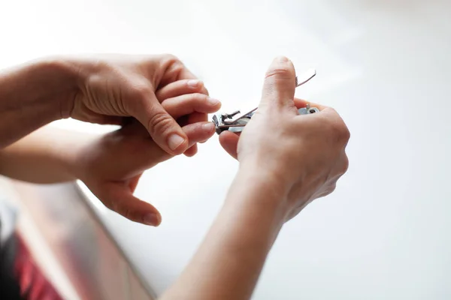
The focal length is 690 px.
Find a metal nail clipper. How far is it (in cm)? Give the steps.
Pixel: (245, 118)
Edges: (216, 128), (316, 74)
Span in the image = √((316 − 216)² + (128 − 74)²) = 114 px
Real span ≈ 8.8 cm
Distance = focal length × real span ÷ span in the image = 690 × 8.8 ÷ 114 = 53.3 cm
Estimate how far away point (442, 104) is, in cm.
64.8
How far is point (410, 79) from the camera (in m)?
0.670
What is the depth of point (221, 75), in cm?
70.2
